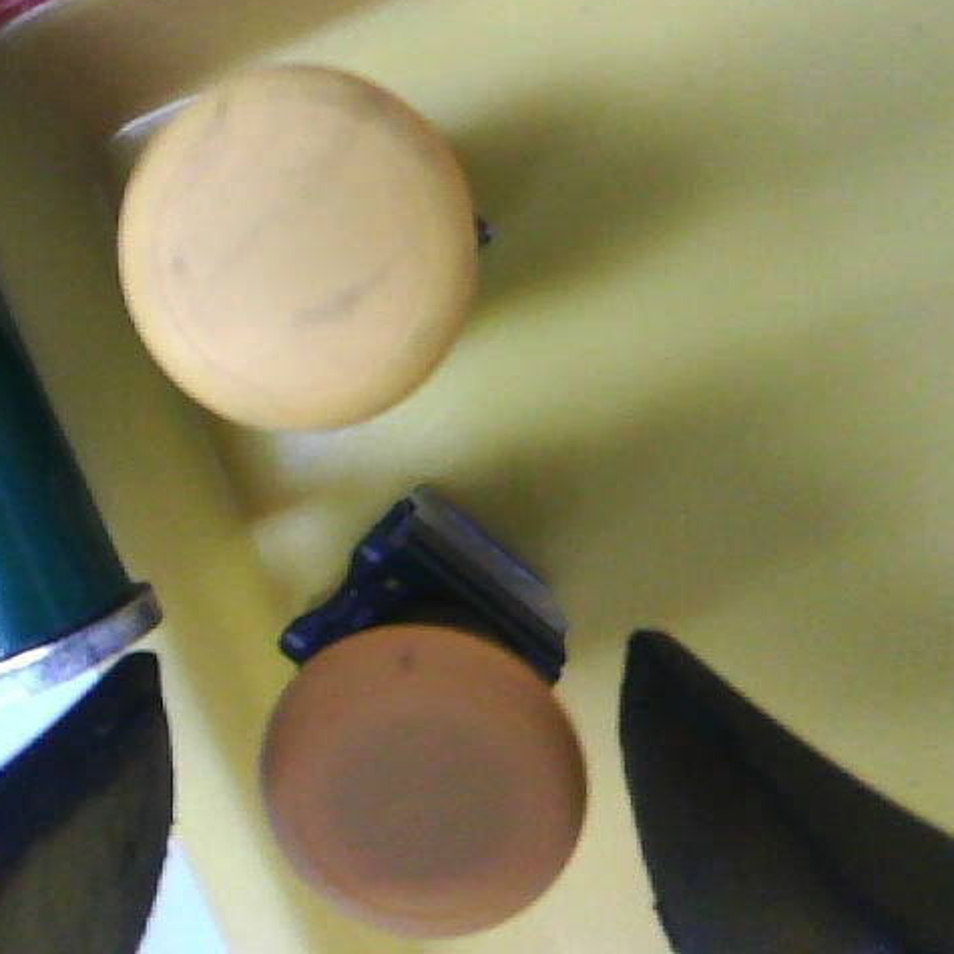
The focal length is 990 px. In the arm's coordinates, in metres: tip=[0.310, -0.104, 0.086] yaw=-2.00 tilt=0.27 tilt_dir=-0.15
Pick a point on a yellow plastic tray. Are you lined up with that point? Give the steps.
Yellow plastic tray: at (734, 396)
Spot straight below the gripper: (410, 720)
Gap right in the image ~ 0.055 m
Gap up in the image ~ 0.034 m
Image right, in the arm's axes = (cos(yaw), sin(yaw)) = (cos(-2.00), sin(-2.00)) = (-0.416, -0.909)
Image up, in the arm's axes = (-sin(yaw), cos(yaw)) = (0.909, -0.416)
Move = gap right * image right + gap up * image up = 0.055 * (-0.416, -0.909) + 0.034 * (0.909, -0.416) = (0.008, -0.064) m
Goal = tip + move = (0.310, -0.104) + (0.008, -0.064) = (0.318, -0.168) m
Distance to move = sqrt(0.008**2 + (-0.064)**2) = 0.064 m
Lined up (within 0.02 m)? 0.064 >= 0.02, so no
